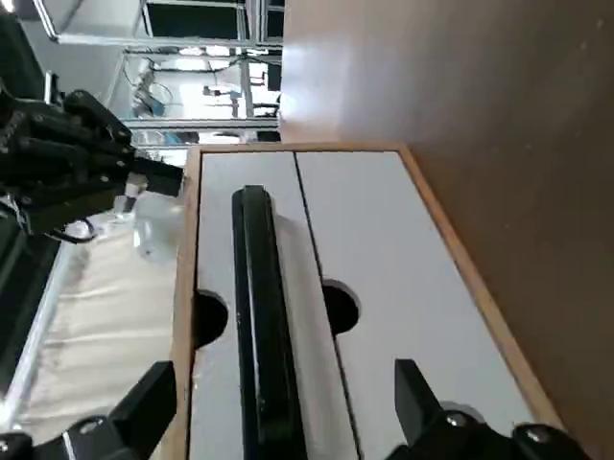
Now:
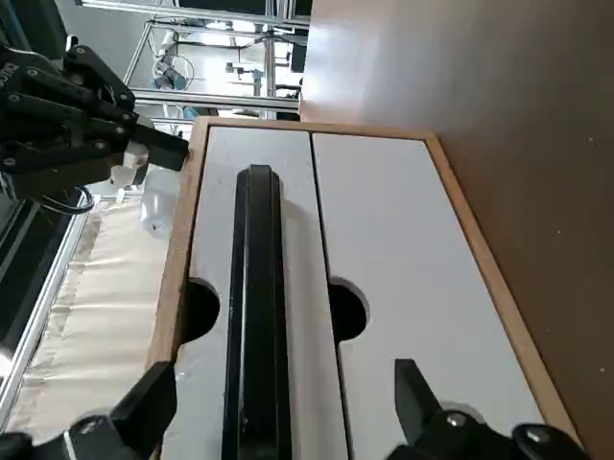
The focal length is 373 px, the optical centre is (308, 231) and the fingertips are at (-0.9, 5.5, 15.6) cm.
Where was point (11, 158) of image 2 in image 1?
[26, 197]
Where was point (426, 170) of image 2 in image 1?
[401, 178]
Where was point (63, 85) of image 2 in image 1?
[68, 128]
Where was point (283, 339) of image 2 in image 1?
[287, 337]
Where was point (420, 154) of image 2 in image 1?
[395, 165]
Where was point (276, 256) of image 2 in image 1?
[275, 265]
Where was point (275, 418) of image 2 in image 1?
[288, 401]
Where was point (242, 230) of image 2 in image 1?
[242, 245]
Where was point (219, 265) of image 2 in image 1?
[223, 278]
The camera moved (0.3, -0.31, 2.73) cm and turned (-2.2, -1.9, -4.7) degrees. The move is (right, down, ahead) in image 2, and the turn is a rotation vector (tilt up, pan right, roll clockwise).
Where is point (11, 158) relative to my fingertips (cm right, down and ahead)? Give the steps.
Match in image 1: (26, 197)
Lens distortion: small
Without the rotation = (26, 197) rotated by (2.2, 1.9, 4.7) degrees = (48, 161)
Disparity in x = 48 - 11 = 37 px
Pixels from centre = 48 - 308 = -260 px
Depth = (focal length * move right - pixels from centre * move ahead) / disparity = (373 * 0.3 - (-260) * 2.73) / 37 = (111.9 - (-709.8)) / 37 = 821.7 / 37 = 22.2 cm
Right of the camera: about -17.9 cm
Down from the camera: about -4.4 cm
Offset = (right, down, depth) - fingertips = (-17.9, -4.4, 22.2) - (-0.9, 5.5, 15.6) = (-17.0, -9.9, 6.6) cm
Between the fingers? no
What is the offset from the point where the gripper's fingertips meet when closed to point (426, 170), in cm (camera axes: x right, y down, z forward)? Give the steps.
Match in image 1: (401, 178)
Lens distortion: small
Without the rotation = (401, 178) rotated by (2.2, 1.9, 4.7) degrees = (420, 171)
Disparity in x = 420 - 426 = -6 px, too small to triangulate
Depth: about 30.2 cm
Right of the camera = (x - centre x) * depth / focal length = (426 - 308) * 30.2 / 373 = 9.6 cm
Down from the camera = (y - centre y) * depth / focal length = (170 - 231) * 30.2 / 373 = -4.9 cm
Offset = (right, down, depth) - fingertips = (9.6, -4.9, 30.2) - (-0.9, 5.5, 15.6) = (10.5, -10.4, 14.6) cm
Between the fingers? no
